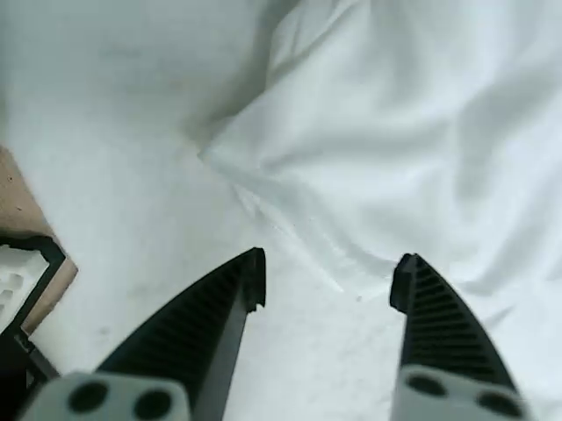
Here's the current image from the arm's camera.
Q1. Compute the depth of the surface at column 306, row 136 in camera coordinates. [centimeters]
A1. 16.9

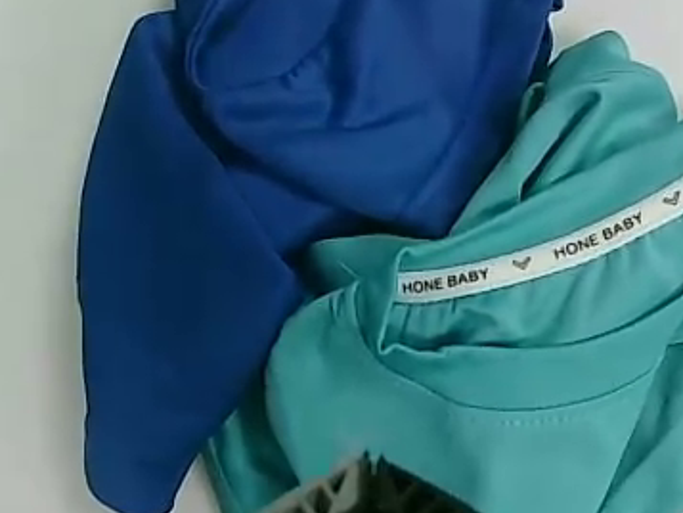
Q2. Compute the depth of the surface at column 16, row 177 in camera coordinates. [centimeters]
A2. 40.0

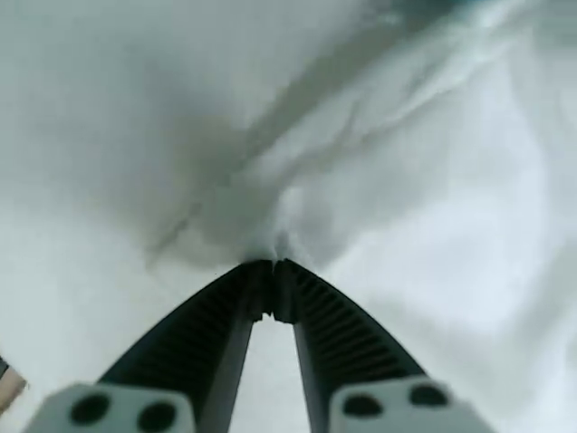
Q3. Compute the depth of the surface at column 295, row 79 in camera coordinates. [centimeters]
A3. 10.1

